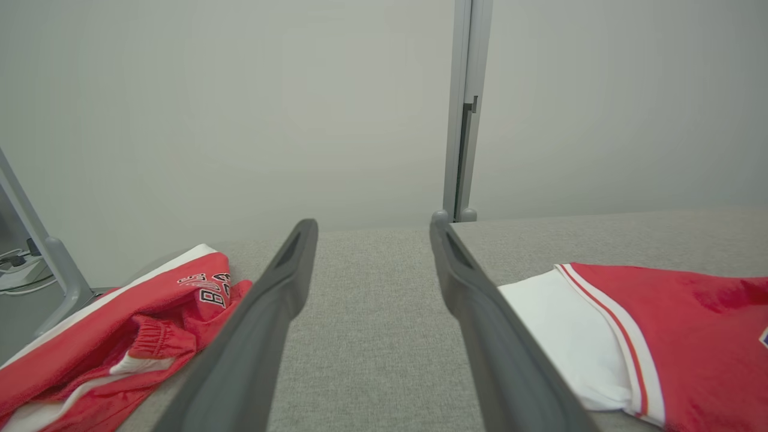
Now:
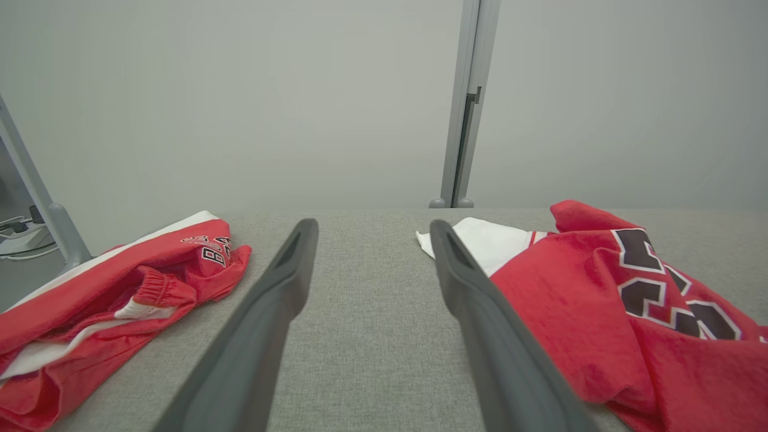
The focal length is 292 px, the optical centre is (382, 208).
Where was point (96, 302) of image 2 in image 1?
[91, 356]
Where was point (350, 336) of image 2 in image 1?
[362, 378]
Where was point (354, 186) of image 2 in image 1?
[354, 203]
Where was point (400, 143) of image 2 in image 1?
[399, 156]
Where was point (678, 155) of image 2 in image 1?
[681, 151]
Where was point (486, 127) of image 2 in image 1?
[485, 135]
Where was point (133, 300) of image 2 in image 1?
[129, 355]
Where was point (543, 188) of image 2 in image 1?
[546, 193]
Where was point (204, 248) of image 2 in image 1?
[202, 290]
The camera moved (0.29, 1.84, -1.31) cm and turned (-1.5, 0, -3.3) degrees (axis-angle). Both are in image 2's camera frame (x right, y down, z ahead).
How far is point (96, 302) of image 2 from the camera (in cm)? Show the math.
Same point in image 1: (91, 356)
Lens distortion: too large to triangulate
Depth by eye ≈ 21.7 cm
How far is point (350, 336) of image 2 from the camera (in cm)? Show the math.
Same point in image 1: (362, 378)
Lens distortion: small
With the camera's turn undone = (362, 378) rotated by (1.5, 0, 3.3) degrees = (353, 367)
Disparity in y = 367 - 336 = 31 px
Pixels from centre = 367 - 208 = 159 px
Depth = (focal length × move down - pixels from centre × move ahead) / disparity = (292 × 1.84 - 159 × (-1.31)) / 31 = (537.28 - (-208.29)) / 31 = 745.57 / 31 = 24.1 cm
